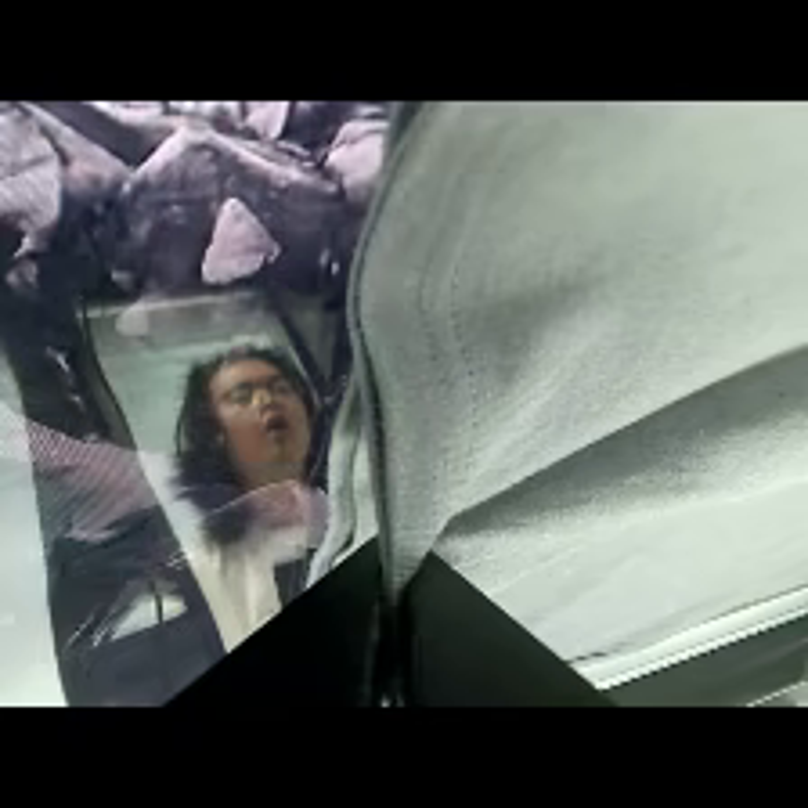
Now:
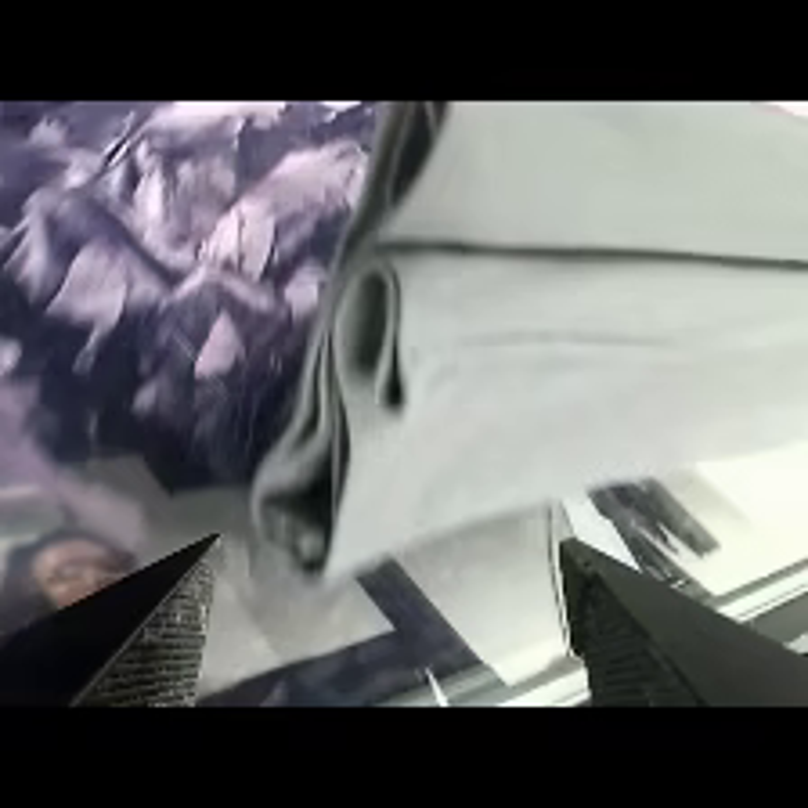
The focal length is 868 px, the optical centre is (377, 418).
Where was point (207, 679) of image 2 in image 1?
hidden
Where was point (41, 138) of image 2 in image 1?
out of view
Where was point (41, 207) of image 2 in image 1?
out of view
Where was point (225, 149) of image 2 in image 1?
out of view
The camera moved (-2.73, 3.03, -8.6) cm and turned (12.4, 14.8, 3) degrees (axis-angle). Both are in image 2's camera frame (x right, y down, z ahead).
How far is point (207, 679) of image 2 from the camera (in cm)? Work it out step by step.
In image 1: hidden, so can't triangulate
Estimated depth ≈ 35.8 cm
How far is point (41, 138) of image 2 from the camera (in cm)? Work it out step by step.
In image 1: out of view, so can't triangulate
Estimated depth ≈ 19.1 cm
